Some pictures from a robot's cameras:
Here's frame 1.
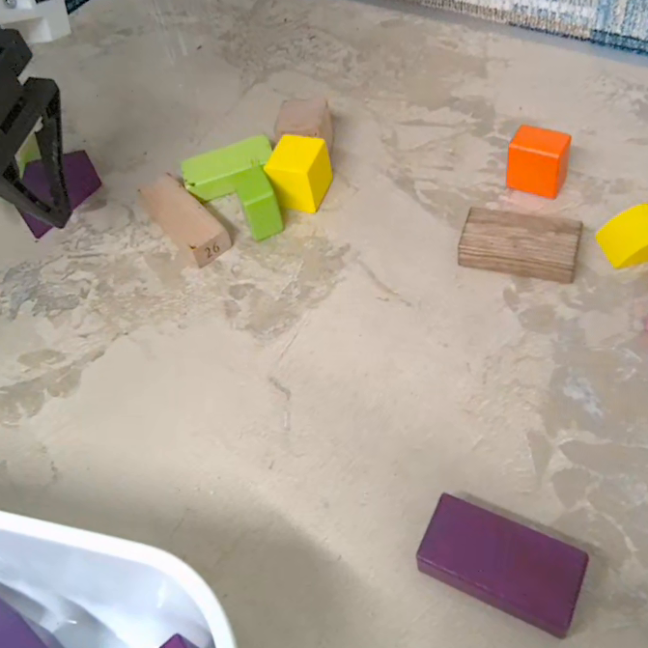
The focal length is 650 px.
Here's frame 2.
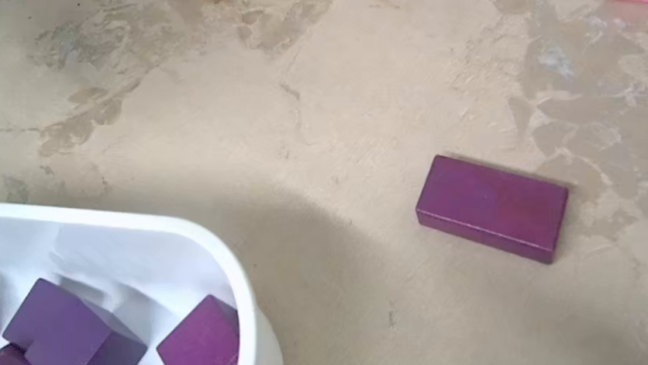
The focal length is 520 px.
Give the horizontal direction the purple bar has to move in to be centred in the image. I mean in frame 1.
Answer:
Left.
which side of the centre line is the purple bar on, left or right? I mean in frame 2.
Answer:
Right.
